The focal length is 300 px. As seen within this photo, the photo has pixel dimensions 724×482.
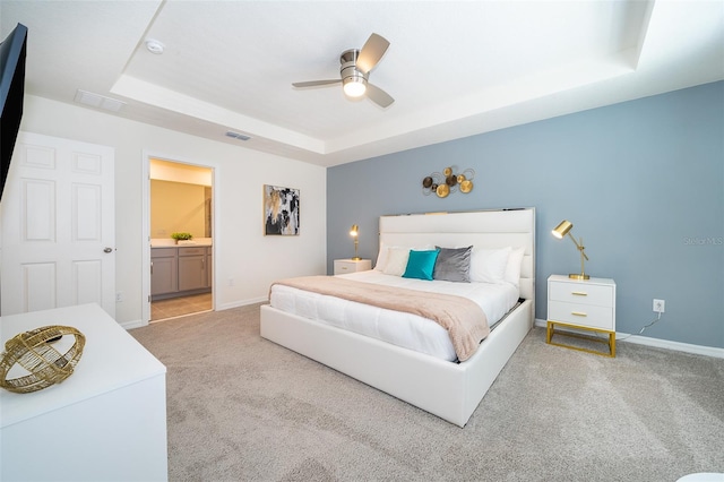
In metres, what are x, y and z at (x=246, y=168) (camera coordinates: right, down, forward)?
(-1.74, -1.09, 4.45)

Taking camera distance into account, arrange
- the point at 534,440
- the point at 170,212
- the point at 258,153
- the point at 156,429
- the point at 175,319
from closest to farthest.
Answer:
the point at 156,429
the point at 534,440
the point at 175,319
the point at 258,153
the point at 170,212

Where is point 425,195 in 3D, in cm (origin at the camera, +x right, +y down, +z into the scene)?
(94, -67, 437)

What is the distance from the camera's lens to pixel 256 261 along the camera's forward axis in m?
4.64

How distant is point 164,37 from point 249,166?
2.27 metres

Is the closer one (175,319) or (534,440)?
(534,440)

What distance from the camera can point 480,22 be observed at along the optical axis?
2.13m

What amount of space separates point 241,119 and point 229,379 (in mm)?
2989

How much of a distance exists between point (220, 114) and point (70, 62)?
134 centimetres

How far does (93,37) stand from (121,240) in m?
2.11

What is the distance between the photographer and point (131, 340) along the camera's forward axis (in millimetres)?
1224

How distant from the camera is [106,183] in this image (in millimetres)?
3135

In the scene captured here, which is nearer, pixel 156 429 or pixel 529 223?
pixel 156 429

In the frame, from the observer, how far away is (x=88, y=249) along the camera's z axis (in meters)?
3.02

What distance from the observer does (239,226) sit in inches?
173

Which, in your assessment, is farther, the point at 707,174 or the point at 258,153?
the point at 258,153

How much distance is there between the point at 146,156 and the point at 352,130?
260 cm

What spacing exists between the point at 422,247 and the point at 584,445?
8.65 feet

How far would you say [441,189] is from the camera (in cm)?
414

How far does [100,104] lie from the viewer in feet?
9.82

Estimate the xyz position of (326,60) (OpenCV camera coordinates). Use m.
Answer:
(-0.31, -1.56, 2.57)

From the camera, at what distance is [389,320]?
2.05 metres

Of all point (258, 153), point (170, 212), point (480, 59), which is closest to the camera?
point (480, 59)
